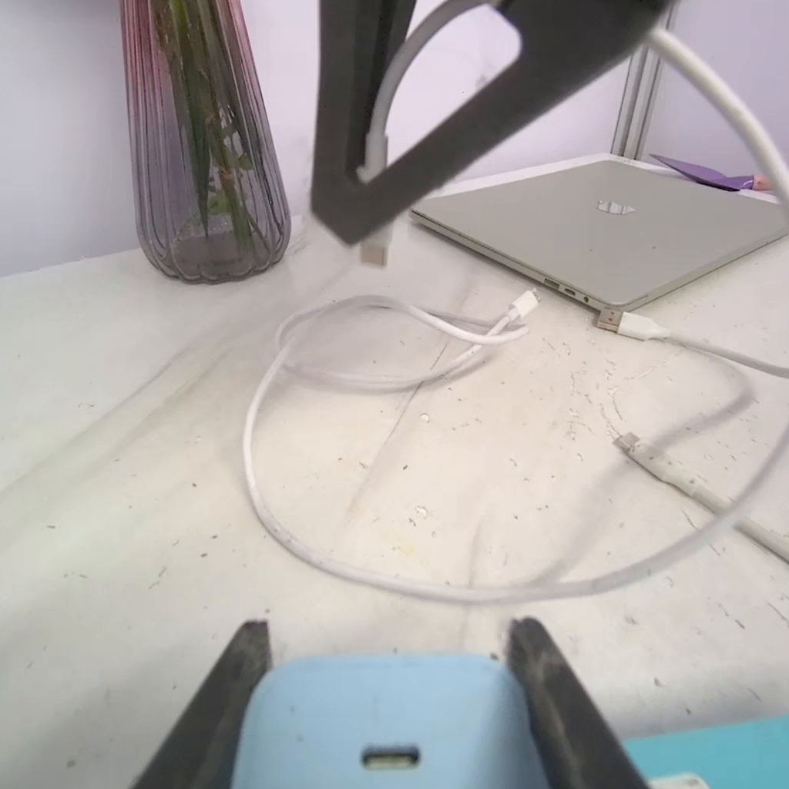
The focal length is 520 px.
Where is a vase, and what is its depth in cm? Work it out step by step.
Location: (208, 184)
Endpoints: (128, 96), (256, 79)
Size in the image = √((256 - 128)² + (96 - 79)²) = 129 px
Physical size ≈ 7.8 cm
Distance = focal length × physical size / size in the image = 520 × 7.8 / 129 = 31.4 cm
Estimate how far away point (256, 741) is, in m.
0.07
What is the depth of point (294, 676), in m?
0.08
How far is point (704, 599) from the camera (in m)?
0.16
